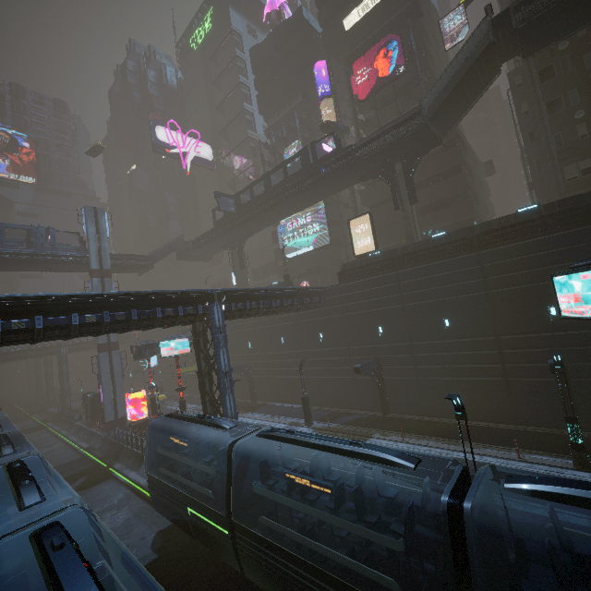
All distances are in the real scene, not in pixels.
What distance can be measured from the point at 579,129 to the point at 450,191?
33.7ft

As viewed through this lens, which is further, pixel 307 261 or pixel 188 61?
pixel 188 61

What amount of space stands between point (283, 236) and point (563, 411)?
1514 inches

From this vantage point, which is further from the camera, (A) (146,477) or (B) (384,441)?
(A) (146,477)

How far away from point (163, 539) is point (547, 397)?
24.0m

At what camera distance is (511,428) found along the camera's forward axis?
19.5 m

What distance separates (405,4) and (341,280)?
3465cm

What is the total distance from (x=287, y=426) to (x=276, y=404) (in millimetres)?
8212

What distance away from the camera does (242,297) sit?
71.6ft

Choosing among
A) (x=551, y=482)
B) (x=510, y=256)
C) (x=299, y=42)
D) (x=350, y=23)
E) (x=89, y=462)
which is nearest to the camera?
(x=551, y=482)

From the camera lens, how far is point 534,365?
1900 cm

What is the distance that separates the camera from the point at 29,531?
7801 mm

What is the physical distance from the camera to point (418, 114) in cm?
2381

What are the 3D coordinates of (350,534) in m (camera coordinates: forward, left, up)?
(10.55, -1.96, -8.53)

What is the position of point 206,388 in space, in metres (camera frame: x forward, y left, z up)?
(21.44, 6.46, -6.73)

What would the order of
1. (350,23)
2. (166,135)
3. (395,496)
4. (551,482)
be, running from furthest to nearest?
(166,135), (350,23), (395,496), (551,482)

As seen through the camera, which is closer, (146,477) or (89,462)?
(146,477)

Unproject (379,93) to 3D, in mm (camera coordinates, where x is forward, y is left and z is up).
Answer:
(36906, -10553, 25200)

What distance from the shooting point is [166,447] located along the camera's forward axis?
633 inches

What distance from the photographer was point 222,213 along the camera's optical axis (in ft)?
218

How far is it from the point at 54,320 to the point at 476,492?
1721cm

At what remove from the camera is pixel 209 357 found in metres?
20.3

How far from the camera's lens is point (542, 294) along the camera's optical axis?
1858 centimetres
